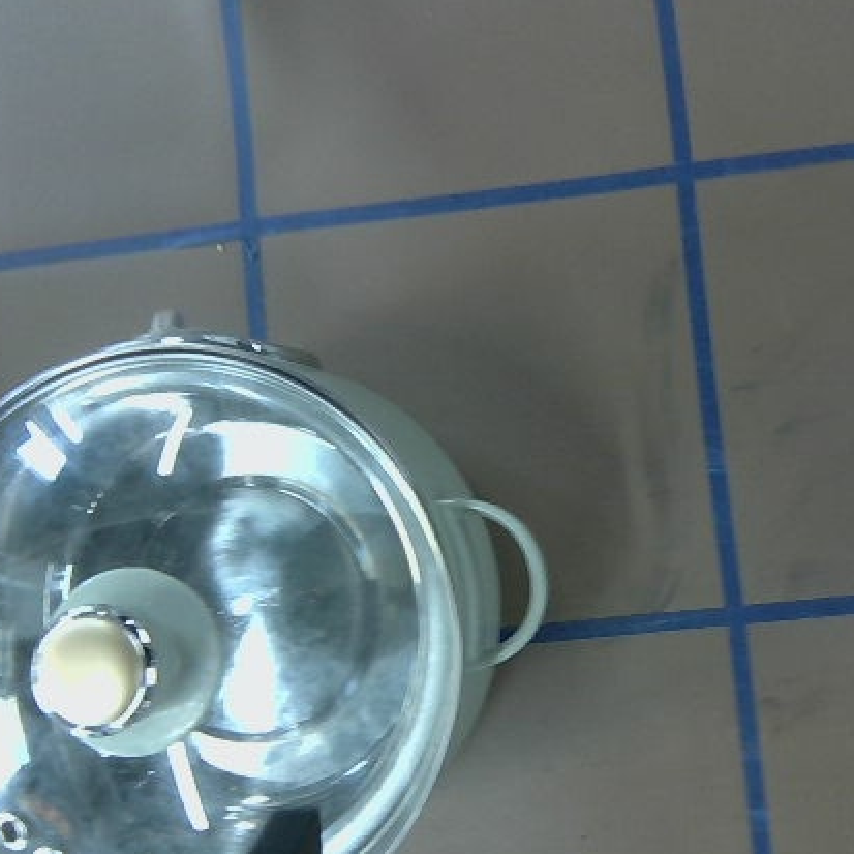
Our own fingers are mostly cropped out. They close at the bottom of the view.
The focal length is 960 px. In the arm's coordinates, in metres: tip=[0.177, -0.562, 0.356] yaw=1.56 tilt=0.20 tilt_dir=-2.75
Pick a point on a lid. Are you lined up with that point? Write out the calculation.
Lid: at (180, 627)
Where the gripper would land: (615, 640)
Offset right in the image ≈ -0.157 m
Offset up in the image ≈ 0.021 m
Image right, in the arm's axes = (cos(yaw), sin(yaw)) = (cos(1.56), sin(1.56)) = (0.011, 1.000)
Image up, in the arm's axes = (-sin(yaw), cos(yaw)) = (-1.000, 0.011)
Move = offset right × image right + offset up × image up = -0.157 × (0.011, 1.000) + 0.021 × (-1.000, 0.011) = (-0.023, -0.157) m
Target = tip + move = (0.177, -0.562) + (-0.023, -0.157) = (0.154, -0.719) m
Distance to move = √((-0.023)² + (-0.157)²) = 0.159 m
Lined up (within 0.02 m)? 0.159 ≥ 0.02, so no
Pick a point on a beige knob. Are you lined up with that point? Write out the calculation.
Beige knob: at (87, 668)
Where the gripper would land: (615, 640)
Offset right in the image ≈ -0.175 m
Offset up in the image ≈ 0.010 m (measured in the arm's xy plane; from this camera angle, the point appears below the landing spot)
Image right, in the arm's axes = (cos(yaw), sin(yaw)) = (cos(1.56), sin(1.56)) = (0.011, 1.000)
Image up, in the arm's axes = (-sin(yaw), cos(yaw)) = (-1.000, 0.011)
Move = offset right × image right + offset up × image up = -0.175 × (0.011, 1.000) + 0.010 × (-1.000, 0.011) = (-0.012, -0.175) m
Target = tip + move = (0.177, -0.562) + (-0.012, -0.175) = (0.165, -0.737) m
Distance to move = √((-0.012)² + (-0.175)²) = 0.175 m
Lined up (within 0.02 m)? 0.175 ≥ 0.02, so no
